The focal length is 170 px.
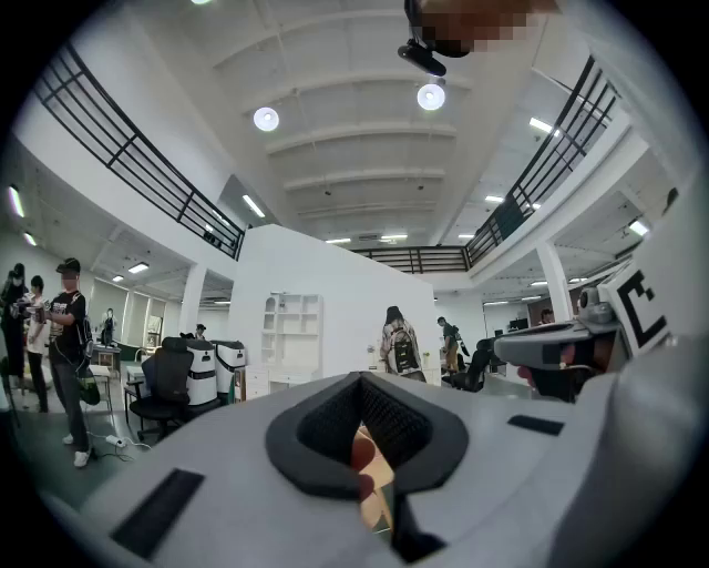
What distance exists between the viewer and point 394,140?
139.15 inches

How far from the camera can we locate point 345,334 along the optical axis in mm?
2552

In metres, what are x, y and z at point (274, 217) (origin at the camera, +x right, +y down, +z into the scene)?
(-2.586, -2.086, 4.794)

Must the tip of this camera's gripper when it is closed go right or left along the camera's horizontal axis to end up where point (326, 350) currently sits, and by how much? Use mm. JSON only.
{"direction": "left", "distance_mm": 474}

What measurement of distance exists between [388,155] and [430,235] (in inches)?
138.48

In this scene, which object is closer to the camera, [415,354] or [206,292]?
[415,354]

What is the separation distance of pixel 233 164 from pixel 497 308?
10.016 meters

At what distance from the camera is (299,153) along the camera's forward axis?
3938 mm

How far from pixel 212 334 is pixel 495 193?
35.545 ft

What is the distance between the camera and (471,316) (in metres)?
4.708

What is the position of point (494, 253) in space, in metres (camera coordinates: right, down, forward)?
(2.875, -0.628, 2.857)

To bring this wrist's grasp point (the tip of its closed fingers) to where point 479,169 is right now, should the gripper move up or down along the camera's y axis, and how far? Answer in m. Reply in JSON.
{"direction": "up", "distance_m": 2.738}

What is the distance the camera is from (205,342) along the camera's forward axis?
173.2cm

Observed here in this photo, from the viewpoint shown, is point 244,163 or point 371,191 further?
point 371,191

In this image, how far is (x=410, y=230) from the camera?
672.0 cm

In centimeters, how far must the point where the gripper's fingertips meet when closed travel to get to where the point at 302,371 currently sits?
237.7

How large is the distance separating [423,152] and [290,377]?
5863 mm

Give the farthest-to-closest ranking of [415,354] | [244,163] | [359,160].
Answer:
[359,160], [244,163], [415,354]

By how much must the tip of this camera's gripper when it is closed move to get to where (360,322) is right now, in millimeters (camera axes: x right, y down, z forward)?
(67, 553, 2475)

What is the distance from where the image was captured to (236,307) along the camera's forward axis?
289.0 cm

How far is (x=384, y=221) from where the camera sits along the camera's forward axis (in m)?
6.343

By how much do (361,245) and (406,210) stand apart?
2.376m

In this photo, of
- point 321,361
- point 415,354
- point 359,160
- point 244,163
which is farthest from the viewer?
point 359,160

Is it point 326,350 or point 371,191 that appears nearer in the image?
point 326,350

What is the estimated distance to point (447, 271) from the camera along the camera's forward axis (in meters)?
4.109

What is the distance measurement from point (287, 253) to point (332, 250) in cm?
91.9

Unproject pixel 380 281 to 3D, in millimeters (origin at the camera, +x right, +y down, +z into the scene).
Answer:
(410, -42, 2750)
